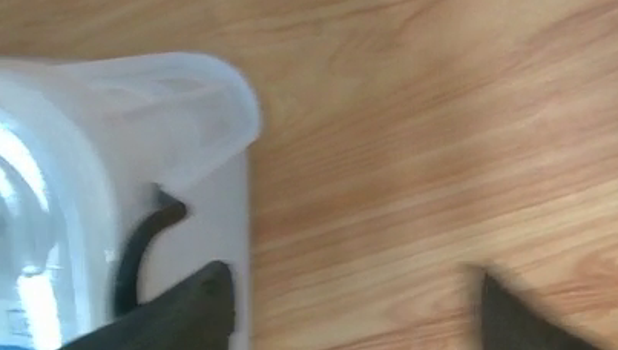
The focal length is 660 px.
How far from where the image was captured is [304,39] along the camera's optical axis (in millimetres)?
239

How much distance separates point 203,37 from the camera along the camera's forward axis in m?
0.247

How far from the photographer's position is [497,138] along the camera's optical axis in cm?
23.3

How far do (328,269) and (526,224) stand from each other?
7.8 cm

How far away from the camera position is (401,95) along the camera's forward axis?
23.7 centimetres

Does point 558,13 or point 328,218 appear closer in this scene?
point 558,13

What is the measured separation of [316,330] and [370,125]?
0.087 metres

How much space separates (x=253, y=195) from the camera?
0.258 metres

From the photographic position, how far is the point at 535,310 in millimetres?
107

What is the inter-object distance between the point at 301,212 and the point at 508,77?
9.2cm

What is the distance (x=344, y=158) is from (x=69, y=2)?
0.117 meters

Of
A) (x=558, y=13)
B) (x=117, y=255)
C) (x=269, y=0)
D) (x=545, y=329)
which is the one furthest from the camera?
(x=269, y=0)

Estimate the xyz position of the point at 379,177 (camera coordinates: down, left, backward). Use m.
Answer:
(0.001, -0.027, -0.245)

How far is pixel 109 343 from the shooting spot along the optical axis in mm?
98

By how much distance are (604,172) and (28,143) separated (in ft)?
0.618

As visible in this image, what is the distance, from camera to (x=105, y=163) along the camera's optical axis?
0.124m

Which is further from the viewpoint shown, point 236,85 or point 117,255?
point 236,85

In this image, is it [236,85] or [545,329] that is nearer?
[545,329]

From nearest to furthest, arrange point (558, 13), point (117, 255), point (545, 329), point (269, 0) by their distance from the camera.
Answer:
point (545, 329) → point (117, 255) → point (558, 13) → point (269, 0)

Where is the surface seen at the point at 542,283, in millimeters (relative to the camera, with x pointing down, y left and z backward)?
(41, -89, -242)

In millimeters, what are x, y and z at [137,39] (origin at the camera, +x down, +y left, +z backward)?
(-50, 63, -252)

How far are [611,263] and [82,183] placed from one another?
193 mm

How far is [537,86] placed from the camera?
226 millimetres
